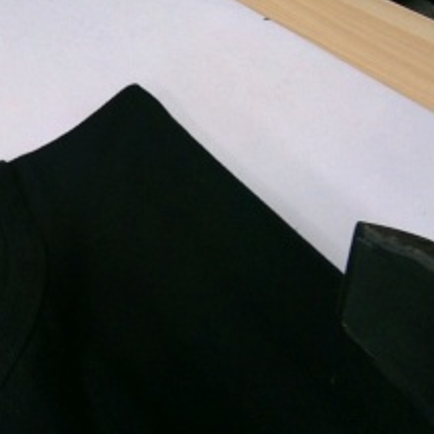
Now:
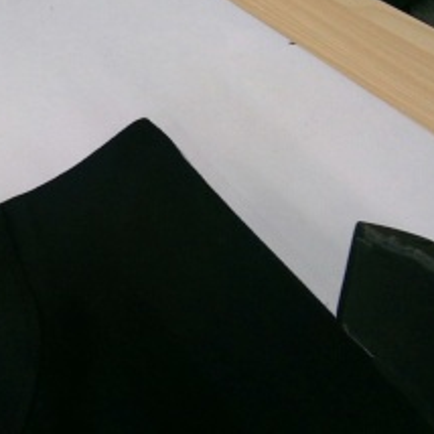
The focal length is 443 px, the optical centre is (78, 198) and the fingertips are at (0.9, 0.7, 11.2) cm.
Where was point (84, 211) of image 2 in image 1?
[83, 165]
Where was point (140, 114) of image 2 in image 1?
[131, 81]
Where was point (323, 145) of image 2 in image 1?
[296, 102]
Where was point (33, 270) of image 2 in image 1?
[39, 214]
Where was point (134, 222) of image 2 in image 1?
[128, 171]
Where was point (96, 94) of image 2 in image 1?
[91, 68]
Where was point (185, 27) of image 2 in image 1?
[170, 9]
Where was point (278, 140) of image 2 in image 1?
[256, 100]
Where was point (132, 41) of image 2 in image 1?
[123, 22]
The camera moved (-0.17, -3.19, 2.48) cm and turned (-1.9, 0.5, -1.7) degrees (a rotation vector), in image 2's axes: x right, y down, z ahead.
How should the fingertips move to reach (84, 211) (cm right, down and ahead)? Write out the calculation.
Same point in image 1: (83, 165)
Lens distortion: small
Without the rotation = (83, 165) rotated by (1.9, -0.5, 1.7) degrees = (80, 150)
Disparity in y = 150 − 211 = -61 px
Pixels from centre = 150 − 198 = -48 px
Depth = (focal length × move down − pixels from centre × move ahead) ÷ disparity = (443 × (-3.19) − (-48) × 2.48) ÷ (-61) = (-1413.17 − (-119.04)) ÷ (-61) = -1294.13 ÷ (-61) = 21.2 cm
Right of the camera = (x − centre x) × depth ÷ focal length = (84 − 78) × 21.2 ÷ 443 = 0.3 cm
Down from the camera = (y − centre y) × depth ÷ focal length = (211 − 198) × 21.2 ÷ 443 = 0.6 cm
From the fingertips = (right, down, depth) − fingertips = (0.3, 0.6, 21.2) − (0.9, 0.7, 11.2) = (-0.6, -0.1, 10.0) cm
Is that point where the fingertips would close? no
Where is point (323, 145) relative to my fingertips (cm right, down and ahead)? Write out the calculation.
Same point in image 1: (296, 102)
Lens distortion: small
Without the rotation = (296, 102) rotated by (1.9, -0.5, 1.7) degrees = (296, 93)
Disparity in y = 93 − 145 = -52 px
Pixels from centre = 93 − 198 = -105 px
Depth = (focal length × move down − pixels from centre × move ahead) ÷ disparity = (443 × (-3.19) − (-105) × 2.48) ÷ (-52) = (-1413.17 − (-260.4)) ÷ (-52) = -1152.77 ÷ (-52) = 22.2 cm
Right of the camera = (x − centre x) × depth ÷ focal length = (323 − 78) × 22.2 ÷ 443 = 12.3 cm
Down from the camera = (y − centre y) × depth ÷ focal length = (145 − 198) × 22.2 ÷ 443 = -2.7 cm
From the fingertips = (right, down, depth) − fingertips = (12.3, -2.7, 22.2) − (0.9, 0.7, 11.2) = (11.4, -3.4, 11.0) cm
Is that point where the fingertips would close? no
